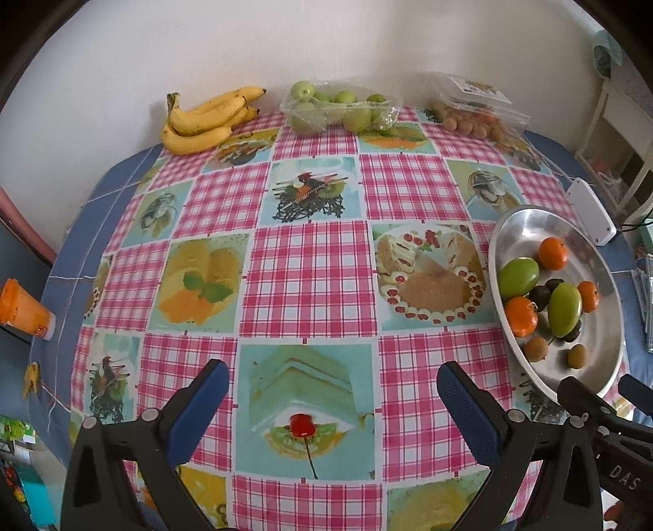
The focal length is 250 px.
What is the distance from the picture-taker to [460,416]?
0.078 metres

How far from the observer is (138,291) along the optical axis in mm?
246

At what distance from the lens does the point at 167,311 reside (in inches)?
9.05

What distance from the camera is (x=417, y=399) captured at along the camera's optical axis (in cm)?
17.7

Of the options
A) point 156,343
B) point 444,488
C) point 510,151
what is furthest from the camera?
point 510,151

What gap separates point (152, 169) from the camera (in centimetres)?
37.5

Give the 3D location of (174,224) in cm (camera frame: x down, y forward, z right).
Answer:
(-8.6, 28.8, -21.3)

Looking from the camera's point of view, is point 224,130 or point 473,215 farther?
point 224,130

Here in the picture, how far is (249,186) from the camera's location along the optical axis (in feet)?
0.986

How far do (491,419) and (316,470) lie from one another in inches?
5.98

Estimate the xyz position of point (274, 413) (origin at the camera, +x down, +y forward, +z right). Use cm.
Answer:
(10.1, 18.0, -4.5)

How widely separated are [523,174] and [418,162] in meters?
0.192

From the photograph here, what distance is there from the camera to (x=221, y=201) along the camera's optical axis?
295mm

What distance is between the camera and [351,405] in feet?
0.591

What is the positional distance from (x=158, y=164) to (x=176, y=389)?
0.449 meters

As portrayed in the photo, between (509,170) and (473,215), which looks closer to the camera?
(473,215)

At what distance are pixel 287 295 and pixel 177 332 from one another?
12.3 centimetres

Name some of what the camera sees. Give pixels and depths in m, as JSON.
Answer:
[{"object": "table", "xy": [309, 278], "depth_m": 0.234}]
